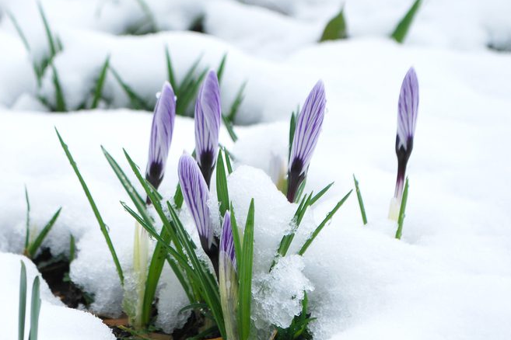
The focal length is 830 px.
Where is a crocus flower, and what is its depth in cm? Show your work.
Pixel: (404, 134)
Endpoints: (395, 218), (412, 69)
Span in the image = √((412 − 395)² + (218 − 69)²) = 150 px
Actual span ≈ 7.9 cm
Distance from the camera = focal length × actual span ÷ span in the image = 830 × 7.9 ÷ 150 = 43.7 cm
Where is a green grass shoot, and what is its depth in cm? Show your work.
Pixel: (93, 207)
Endpoints: (54, 128), (123, 285)
Span in the image = √((123 − 54)² + (285 − 128)²) = 171 px
Actual span ≈ 9.2 cm
Distance from the camera = focal length × actual span ÷ span in the image = 830 × 9.2 ÷ 171 = 44.7 cm
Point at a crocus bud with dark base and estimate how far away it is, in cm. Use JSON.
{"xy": [230, 296], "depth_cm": 39.6}
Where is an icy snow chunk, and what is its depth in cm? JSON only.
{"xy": [277, 300], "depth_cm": 40.0}
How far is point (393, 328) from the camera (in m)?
0.382
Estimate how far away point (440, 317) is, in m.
0.385
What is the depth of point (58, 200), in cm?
53.2
